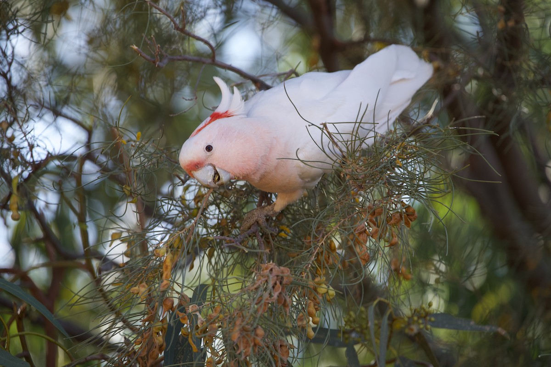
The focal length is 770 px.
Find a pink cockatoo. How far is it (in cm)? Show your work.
Pixel: (296, 126)
Edge pixels: (190, 174), (430, 66)
Size in the image = sqrt((430 - 190)**2 + (174 - 66)**2) = 263 px
Actual size ~ 32.3 cm
Distance from the camera = focal length * actual size / size in the image = 770 * 32.3 / 263 = 94.6 cm
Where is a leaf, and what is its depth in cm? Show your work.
Pixel: (462, 325)
Edge pixels: (429, 319), (508, 334)
Size in the image = sqrt((508 - 429)**2 + (334 - 319)**2) = 80 px
Actual size ~ 9.8 cm
Distance from the camera = focal length * actual size / size in the image = 770 * 9.8 / 80 = 94.3 cm
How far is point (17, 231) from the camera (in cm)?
121.3
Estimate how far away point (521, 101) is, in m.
1.110
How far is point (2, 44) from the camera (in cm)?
106.3
